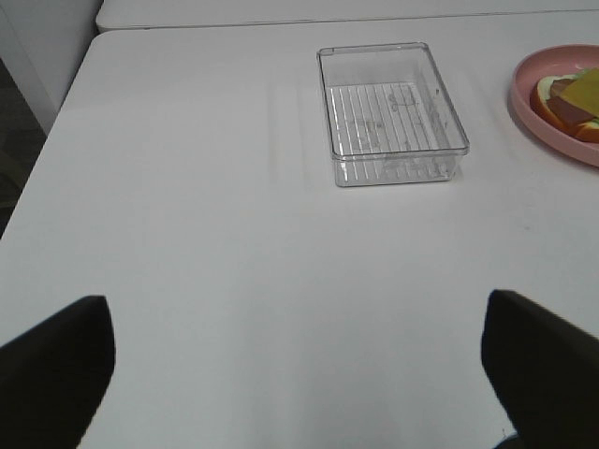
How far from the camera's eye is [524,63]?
566 mm

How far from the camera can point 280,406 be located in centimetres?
33.8

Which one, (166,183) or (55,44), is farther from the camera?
(55,44)

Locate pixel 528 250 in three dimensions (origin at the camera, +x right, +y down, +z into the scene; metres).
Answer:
(0.209, 0.042, 0.422)

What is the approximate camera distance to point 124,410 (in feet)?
1.111

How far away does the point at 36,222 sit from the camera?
17.80 inches

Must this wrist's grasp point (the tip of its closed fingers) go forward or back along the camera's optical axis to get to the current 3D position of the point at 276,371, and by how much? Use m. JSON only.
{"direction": "forward", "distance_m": 0.233}

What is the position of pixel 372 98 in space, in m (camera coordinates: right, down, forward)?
(0.092, -0.129, 0.569)

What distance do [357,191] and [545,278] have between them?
0.184 meters

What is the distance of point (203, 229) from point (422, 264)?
20.6cm

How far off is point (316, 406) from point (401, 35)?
0.521 meters

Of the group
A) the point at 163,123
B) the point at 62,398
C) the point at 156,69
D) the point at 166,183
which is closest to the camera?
the point at 62,398

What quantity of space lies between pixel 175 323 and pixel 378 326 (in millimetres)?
166

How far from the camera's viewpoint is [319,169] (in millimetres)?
493

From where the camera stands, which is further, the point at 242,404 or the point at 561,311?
the point at 561,311

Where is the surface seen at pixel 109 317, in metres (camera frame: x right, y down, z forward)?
(-0.048, 0.029, 0.119)

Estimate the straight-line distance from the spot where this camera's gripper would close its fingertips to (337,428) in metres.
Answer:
0.244

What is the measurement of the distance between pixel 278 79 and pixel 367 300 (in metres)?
0.331

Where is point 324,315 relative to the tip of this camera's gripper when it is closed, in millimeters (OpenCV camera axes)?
(22, 61, 262)

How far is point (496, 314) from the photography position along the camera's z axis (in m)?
0.114

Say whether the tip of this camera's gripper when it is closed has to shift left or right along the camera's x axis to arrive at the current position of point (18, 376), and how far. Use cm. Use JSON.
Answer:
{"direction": "left", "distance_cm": 4.9}

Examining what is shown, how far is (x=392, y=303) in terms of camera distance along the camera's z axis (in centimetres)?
39.0

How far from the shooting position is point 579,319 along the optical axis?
14.89 inches

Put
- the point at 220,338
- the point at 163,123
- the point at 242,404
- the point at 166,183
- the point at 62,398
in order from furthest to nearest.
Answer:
the point at 163,123 → the point at 166,183 → the point at 220,338 → the point at 242,404 → the point at 62,398

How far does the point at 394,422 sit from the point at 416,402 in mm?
22

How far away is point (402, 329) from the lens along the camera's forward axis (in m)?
0.374

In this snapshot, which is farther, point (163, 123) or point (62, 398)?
point (163, 123)
